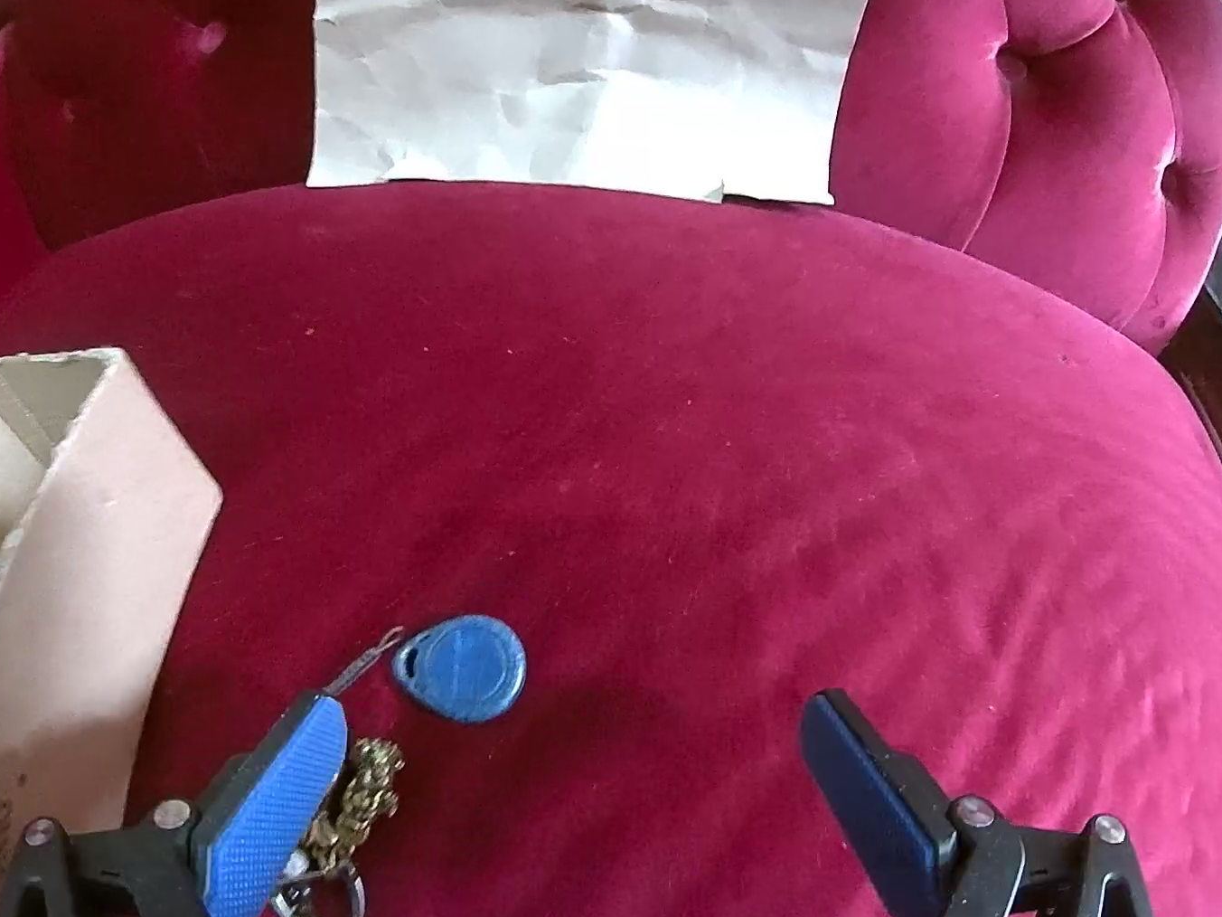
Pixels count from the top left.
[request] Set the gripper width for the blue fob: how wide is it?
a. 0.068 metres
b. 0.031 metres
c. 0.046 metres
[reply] b. 0.031 metres
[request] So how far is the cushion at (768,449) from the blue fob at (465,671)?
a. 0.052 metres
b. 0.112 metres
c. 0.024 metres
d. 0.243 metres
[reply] b. 0.112 metres
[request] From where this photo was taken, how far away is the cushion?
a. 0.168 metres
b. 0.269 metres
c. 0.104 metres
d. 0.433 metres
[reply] a. 0.168 metres
